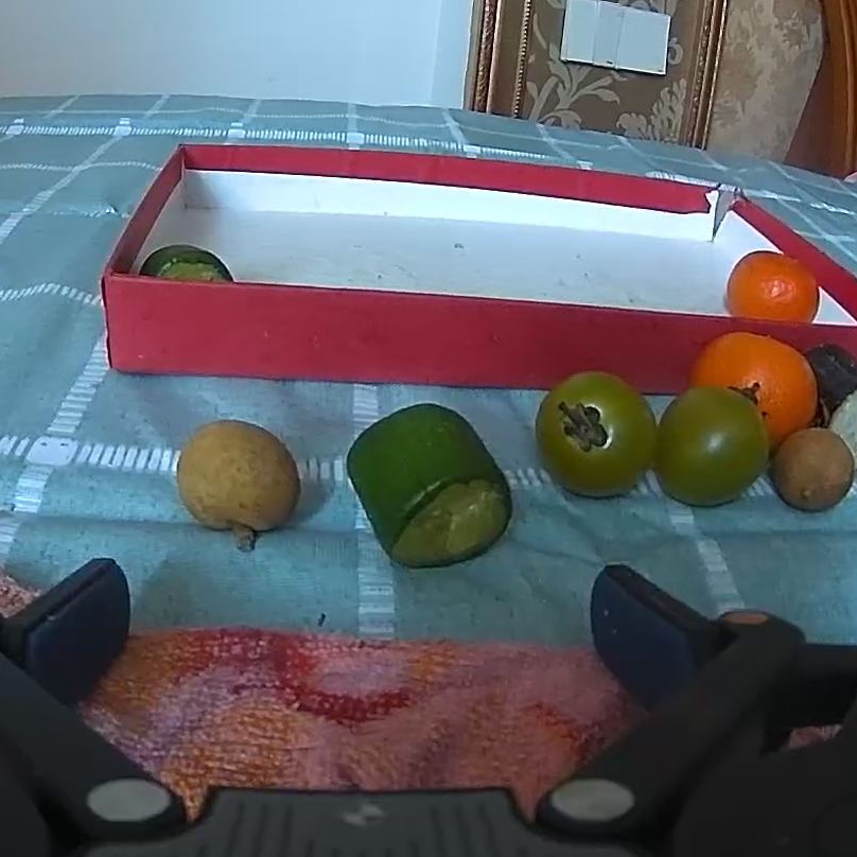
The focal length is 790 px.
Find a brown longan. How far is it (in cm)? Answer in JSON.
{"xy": [239, 475], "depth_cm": 17.8}
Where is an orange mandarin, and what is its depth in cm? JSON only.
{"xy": [770, 286], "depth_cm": 31.0}
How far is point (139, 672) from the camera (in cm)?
13.2
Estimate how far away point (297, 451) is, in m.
0.221
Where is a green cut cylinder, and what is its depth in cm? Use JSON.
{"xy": [432, 484], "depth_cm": 17.0}
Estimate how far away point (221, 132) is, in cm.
57.0
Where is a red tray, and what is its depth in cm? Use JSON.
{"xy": [489, 337], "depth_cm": 24.9}
